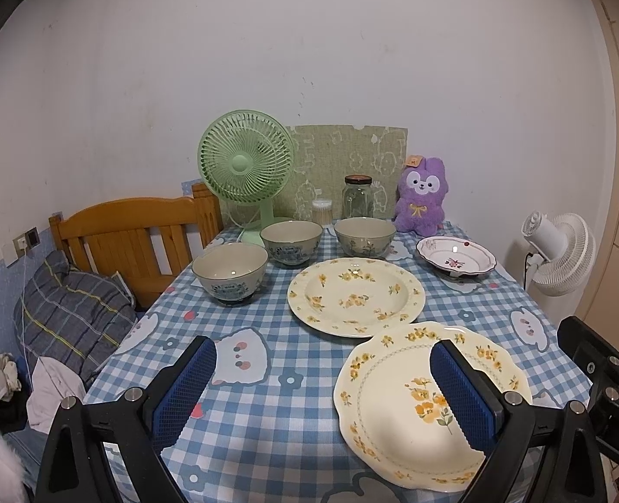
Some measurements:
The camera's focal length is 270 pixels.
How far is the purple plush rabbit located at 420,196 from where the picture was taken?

0.635 m

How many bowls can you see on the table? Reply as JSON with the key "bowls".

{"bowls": 3}

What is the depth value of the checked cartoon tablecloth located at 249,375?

0.290 m

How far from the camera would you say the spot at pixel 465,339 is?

0.277 m

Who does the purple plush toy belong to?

I can't tell who owns it from the picture.

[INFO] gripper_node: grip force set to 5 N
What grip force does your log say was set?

5 N

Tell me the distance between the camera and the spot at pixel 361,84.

0.618 m

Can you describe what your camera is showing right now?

A table with a blue and white checked cloth holds plates, bowls, a glass jar, a purple plush toy and fans, with black gripper fingers in the foreground.

